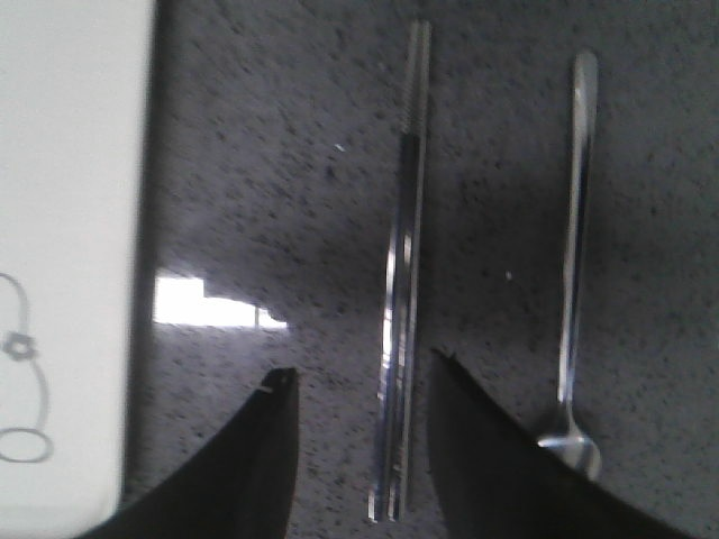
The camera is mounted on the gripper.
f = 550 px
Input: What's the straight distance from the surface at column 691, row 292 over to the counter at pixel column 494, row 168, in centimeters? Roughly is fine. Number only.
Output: 9
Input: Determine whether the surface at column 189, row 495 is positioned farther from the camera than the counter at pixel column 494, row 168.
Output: nope
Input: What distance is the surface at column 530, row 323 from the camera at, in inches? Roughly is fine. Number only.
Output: 8
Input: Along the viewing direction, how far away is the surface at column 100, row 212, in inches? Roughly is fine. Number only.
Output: 8
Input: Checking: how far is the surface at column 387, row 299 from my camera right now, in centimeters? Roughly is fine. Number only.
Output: 21
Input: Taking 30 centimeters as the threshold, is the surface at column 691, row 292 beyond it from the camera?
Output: nope
